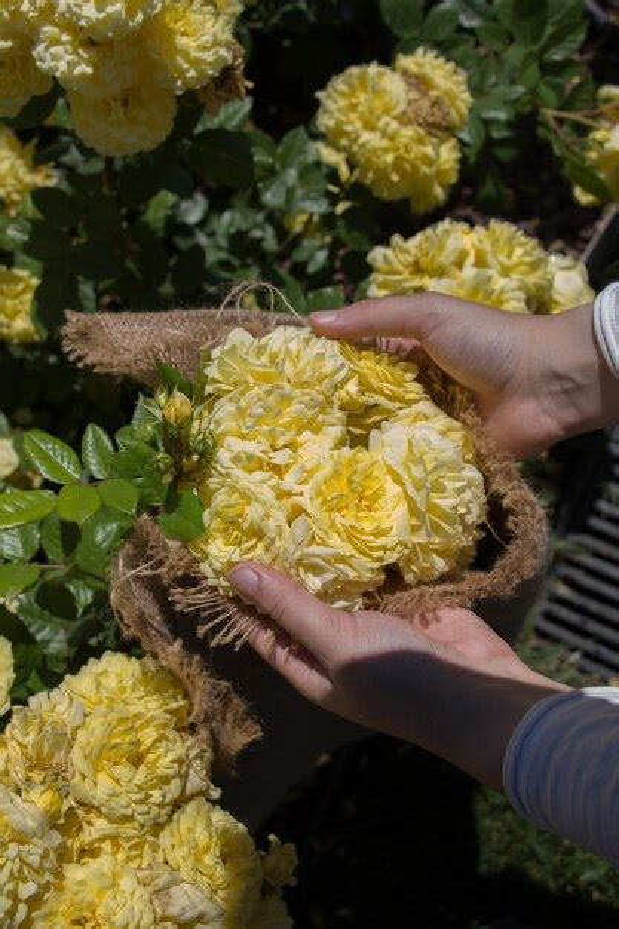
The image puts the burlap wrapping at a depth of 907 millimeters.
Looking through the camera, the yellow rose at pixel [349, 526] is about 878 millimeters away.
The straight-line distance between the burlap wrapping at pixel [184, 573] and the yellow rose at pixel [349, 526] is 98 millimeters.
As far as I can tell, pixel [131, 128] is 1028 millimeters from the camera.
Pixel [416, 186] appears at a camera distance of 1205 millimeters.
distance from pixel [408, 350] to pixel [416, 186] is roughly 246 millimeters
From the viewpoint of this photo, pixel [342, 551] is 874 millimeters away.
